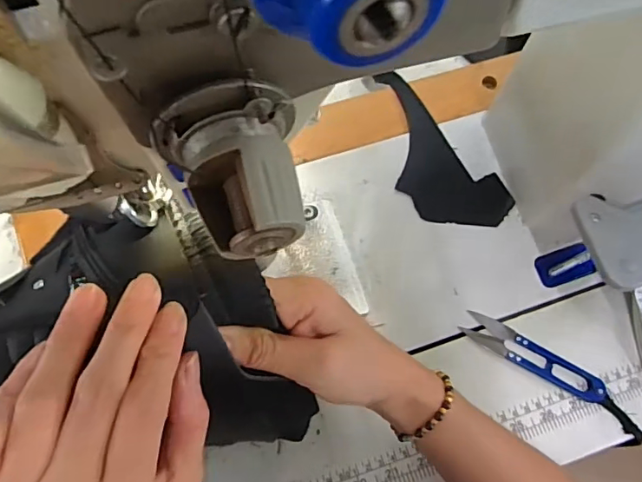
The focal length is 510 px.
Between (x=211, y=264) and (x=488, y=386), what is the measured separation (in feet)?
0.863

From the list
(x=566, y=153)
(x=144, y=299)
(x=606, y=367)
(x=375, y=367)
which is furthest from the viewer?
(x=606, y=367)

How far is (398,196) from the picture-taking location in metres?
0.443

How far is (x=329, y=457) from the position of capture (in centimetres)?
37.0

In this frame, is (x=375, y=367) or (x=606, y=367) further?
(x=606, y=367)

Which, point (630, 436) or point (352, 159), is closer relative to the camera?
point (630, 436)

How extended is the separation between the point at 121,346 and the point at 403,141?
330mm

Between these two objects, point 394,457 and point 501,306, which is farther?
point 501,306

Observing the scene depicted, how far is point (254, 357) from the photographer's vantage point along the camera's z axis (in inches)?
9.26

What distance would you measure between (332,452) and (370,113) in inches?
11.57

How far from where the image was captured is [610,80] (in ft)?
0.986

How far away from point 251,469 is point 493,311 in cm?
22.8

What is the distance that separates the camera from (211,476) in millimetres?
369

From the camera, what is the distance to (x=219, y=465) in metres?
0.370

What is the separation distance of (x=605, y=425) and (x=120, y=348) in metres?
0.361

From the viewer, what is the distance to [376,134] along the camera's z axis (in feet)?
1.534

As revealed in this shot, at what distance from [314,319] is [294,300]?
0.044 ft

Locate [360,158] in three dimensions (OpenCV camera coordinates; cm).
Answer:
(3.6, -7.0, 45.6)

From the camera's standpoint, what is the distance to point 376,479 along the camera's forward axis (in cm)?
36.1

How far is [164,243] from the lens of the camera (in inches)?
8.95

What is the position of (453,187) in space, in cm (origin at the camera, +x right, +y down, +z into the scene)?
(11.5, -4.5, 44.3)

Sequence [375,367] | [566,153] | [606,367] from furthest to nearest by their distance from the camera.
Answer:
[606,367]
[566,153]
[375,367]

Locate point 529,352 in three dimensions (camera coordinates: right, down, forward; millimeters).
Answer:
(169, 90, 395)
